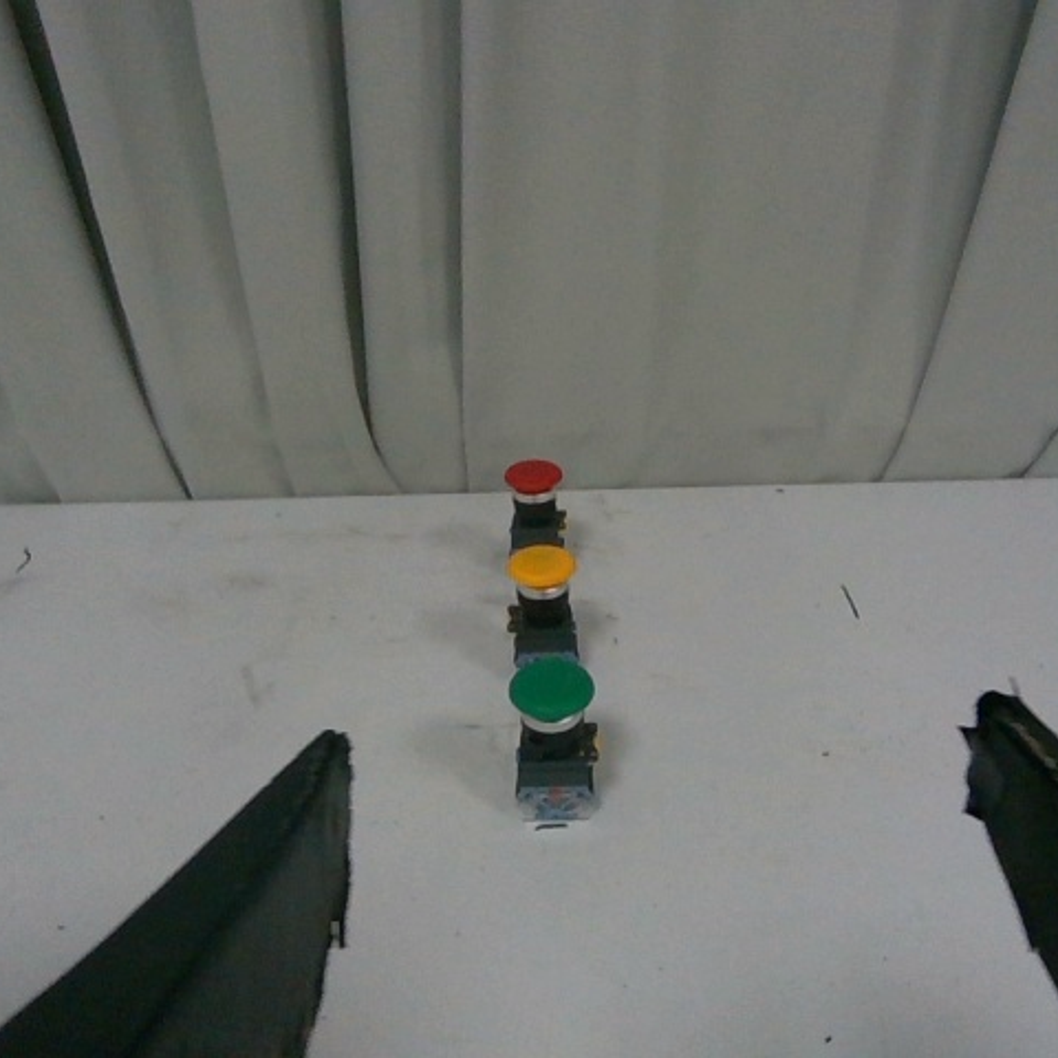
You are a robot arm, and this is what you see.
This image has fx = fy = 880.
Considering only the image's vertical axis, to reach the red button located at (536,474), which way does the green-capped button located at (549,688) need to move? up
Is the green-capped button located at (549,688) narrow enough for the jaws at an opening of 25 mm? no
Is the green-capped button located at (549,688) closer to the camera than the red button located at (536,474)? Answer closer if so, farther if not. closer
Given the location of the red button located at (536,474), what camera-frame translation (left/right, up/down, forward/back) would bring the yellow button located at (541,567) to it? Roughly is fine. 4 mm to the left; 58 mm up; 95 mm forward
